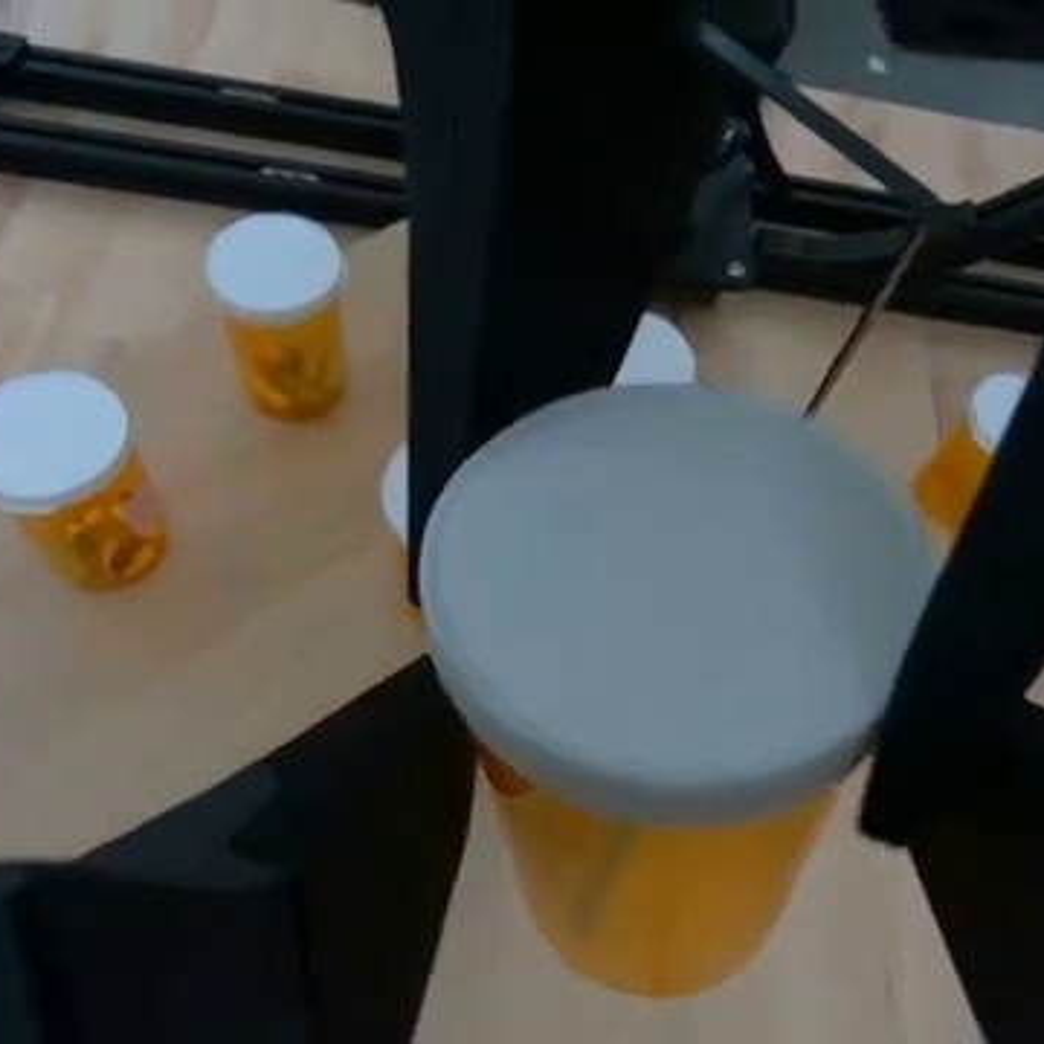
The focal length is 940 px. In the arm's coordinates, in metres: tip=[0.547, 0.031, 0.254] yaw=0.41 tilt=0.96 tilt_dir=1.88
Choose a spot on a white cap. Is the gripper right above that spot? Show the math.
White cap: pixel (680, 569)
Going straight down, the gripper lands at: (698, 694)
Offset right in the picture ≈ -0.009 m
Offset up in the picture ≈ -0.003 m
Picture right, in the arm's axes = (cos(yaw), sin(yaw)) = (cos(0.41), sin(0.41)) = (0.917, 0.399)
Picture up, in the arm's axes = (-sin(yaw), cos(yaw)) = (-0.399, 0.917)
Move = offset right × picture right + offset up × picture up = -0.009 × (0.917, 0.399) + (-0.003) × (-0.399, 0.917) = (-0.007, -0.006) m
Goal = tip + move = (0.547, 0.031) + (-0.007, -0.006) = (0.540, 0.025) m
Length of the move = √((-0.007)² + (-0.006)²) = 0.009 m
Lined up (within 0.02 m)? 0.009 < 0.02, so yes
